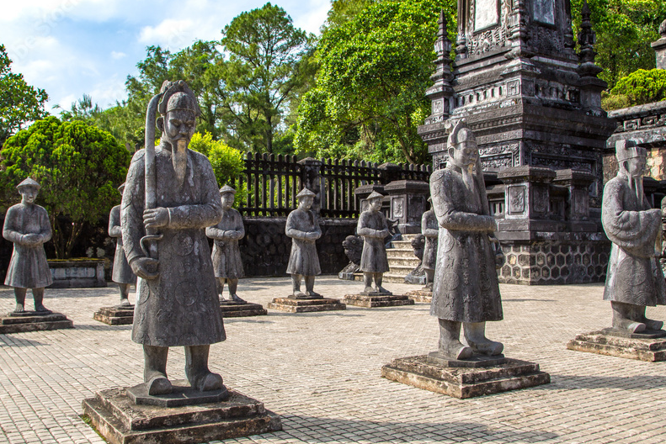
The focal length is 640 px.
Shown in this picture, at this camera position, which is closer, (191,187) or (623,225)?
(191,187)

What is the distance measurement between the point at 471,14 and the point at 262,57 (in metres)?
20.6

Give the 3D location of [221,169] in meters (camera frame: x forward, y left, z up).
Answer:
(16.92, 2.92, 1.39)

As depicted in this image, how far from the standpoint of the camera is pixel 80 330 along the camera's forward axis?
8.67 metres

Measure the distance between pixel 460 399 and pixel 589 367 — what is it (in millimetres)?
1790

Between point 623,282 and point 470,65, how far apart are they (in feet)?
42.7

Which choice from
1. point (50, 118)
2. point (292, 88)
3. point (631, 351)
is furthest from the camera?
point (292, 88)

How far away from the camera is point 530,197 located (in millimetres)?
13881

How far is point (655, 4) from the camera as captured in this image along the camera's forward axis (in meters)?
29.1

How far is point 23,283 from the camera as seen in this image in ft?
29.1

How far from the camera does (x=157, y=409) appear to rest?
4.07m

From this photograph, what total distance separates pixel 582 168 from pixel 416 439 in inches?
593

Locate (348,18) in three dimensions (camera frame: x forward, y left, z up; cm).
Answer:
(3344, -85, 1071)

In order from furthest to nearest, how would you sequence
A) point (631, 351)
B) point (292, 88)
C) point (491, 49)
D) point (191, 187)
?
point (292, 88) → point (491, 49) → point (631, 351) → point (191, 187)

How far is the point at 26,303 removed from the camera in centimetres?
1097

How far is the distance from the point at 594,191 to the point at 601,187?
1.73 ft

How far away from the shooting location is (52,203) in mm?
14662

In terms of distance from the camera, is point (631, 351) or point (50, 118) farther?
point (50, 118)

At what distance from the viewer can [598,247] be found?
1484 centimetres

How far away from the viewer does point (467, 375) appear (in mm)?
5025

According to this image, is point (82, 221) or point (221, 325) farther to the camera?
point (82, 221)

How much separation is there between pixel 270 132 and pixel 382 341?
30.8m

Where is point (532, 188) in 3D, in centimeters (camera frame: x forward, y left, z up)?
(1400, -445, 74)
